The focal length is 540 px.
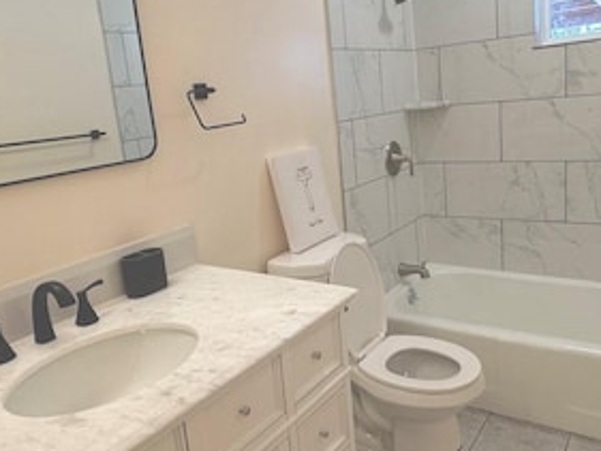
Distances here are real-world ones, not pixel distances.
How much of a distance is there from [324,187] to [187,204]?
0.65m

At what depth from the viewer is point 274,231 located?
78.3 inches

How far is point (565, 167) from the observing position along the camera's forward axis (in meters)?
2.58

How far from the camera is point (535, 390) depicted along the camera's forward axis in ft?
7.31

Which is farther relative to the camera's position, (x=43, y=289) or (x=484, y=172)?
(x=484, y=172)

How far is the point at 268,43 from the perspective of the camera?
74.7 inches

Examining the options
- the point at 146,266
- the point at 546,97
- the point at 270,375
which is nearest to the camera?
the point at 270,375

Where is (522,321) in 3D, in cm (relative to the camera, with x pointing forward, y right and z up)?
(281, 115, -49)

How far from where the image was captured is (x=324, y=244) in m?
2.05

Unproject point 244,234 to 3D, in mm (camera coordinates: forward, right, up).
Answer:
(1861, -192, -26)

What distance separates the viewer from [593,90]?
2435 millimetres

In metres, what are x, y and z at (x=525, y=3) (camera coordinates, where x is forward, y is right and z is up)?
(2.49, 1.05, 1.04)

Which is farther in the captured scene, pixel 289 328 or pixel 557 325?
pixel 557 325

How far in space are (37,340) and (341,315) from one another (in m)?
0.70

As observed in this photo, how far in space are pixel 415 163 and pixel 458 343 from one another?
104 cm

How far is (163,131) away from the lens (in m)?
1.55

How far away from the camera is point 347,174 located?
7.67 ft

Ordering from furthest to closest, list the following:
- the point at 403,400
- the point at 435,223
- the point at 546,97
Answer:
the point at 435,223, the point at 546,97, the point at 403,400

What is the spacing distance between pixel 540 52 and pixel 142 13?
1.89 m

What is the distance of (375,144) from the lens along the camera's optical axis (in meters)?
2.54

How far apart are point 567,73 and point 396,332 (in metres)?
1.43

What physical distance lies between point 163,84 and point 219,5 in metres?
0.36

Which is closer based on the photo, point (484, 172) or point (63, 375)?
point (63, 375)
